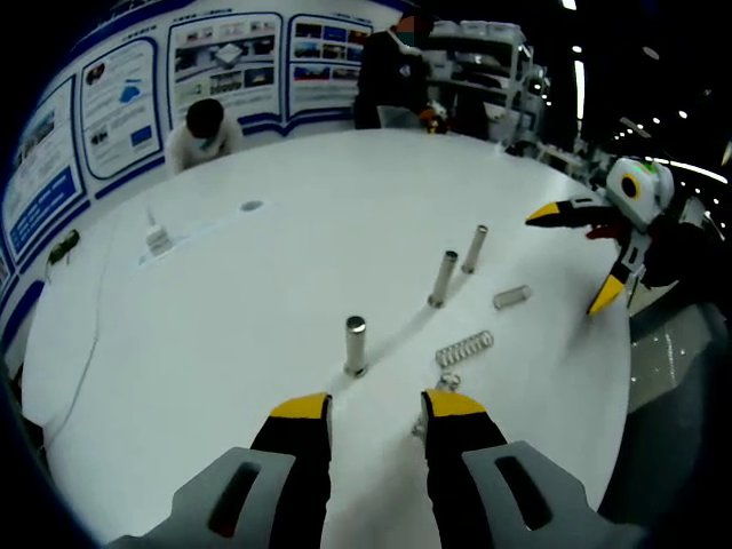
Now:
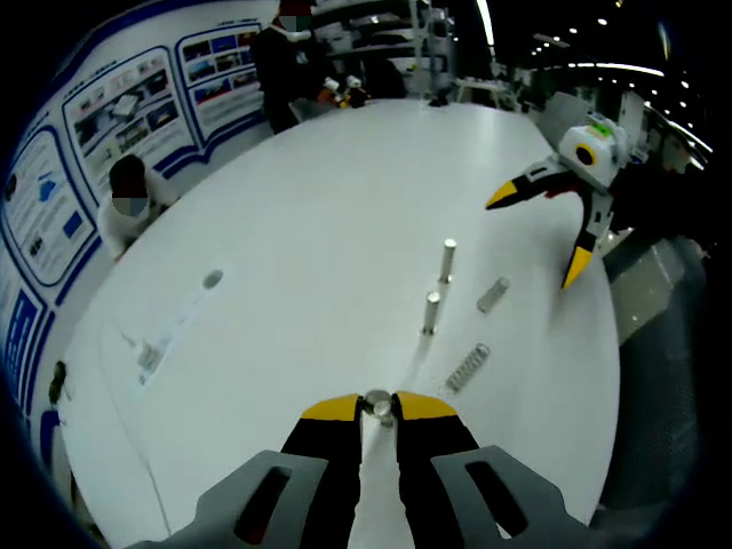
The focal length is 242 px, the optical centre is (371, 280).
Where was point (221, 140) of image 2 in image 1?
[305, 121]
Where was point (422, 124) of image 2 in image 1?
[493, 163]
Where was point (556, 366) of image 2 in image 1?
[561, 389]
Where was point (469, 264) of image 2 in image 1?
[495, 266]
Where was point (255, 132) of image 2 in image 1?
[338, 124]
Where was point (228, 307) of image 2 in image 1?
[254, 226]
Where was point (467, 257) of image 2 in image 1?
[495, 260]
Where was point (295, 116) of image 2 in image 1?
[380, 120]
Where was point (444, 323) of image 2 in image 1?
[454, 302]
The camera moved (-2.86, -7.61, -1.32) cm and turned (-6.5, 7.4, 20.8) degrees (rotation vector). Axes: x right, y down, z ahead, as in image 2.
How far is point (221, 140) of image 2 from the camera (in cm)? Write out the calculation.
Match in image 1: (305, 121)
Lens distortion: too large to triangulate
Depth: about 157.1 cm
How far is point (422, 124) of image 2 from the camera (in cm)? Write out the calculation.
Match in image 1: (493, 163)
Lens distortion: too large to triangulate
Depth: about 77.9 cm
